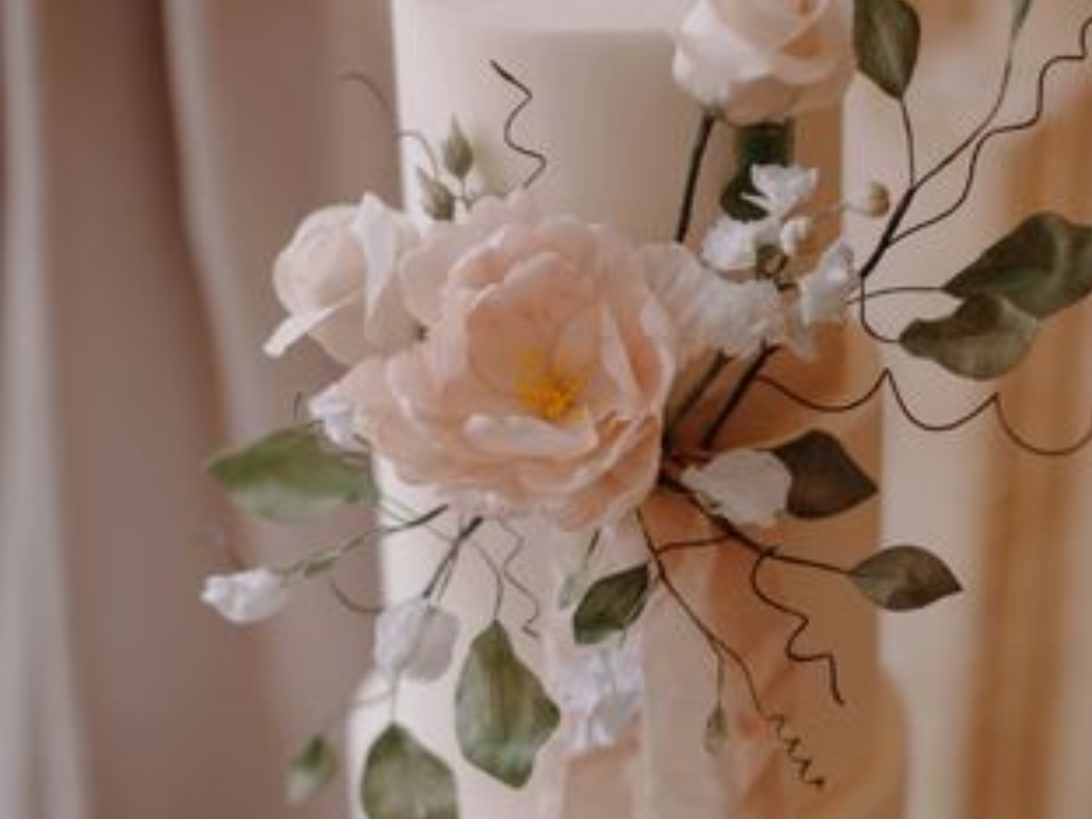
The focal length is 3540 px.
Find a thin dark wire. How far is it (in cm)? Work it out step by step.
Pixel: (936, 425)
Opposite edges: (754, 383), (1090, 439)
Size in pixels = √((1090 − 754)² + (439 − 383)²) = 341 px
True size ≈ 13.0 cm
Depth = focal length × true size / size in pixels = 3540 × 13.0 / 341 = 135.0 cm
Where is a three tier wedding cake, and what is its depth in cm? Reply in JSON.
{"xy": [628, 533], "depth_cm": 108.1}
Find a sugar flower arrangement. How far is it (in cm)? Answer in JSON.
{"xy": [631, 379], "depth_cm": 103.5}
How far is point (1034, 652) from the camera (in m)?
1.598
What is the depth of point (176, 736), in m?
1.463
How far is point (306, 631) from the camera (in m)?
1.454
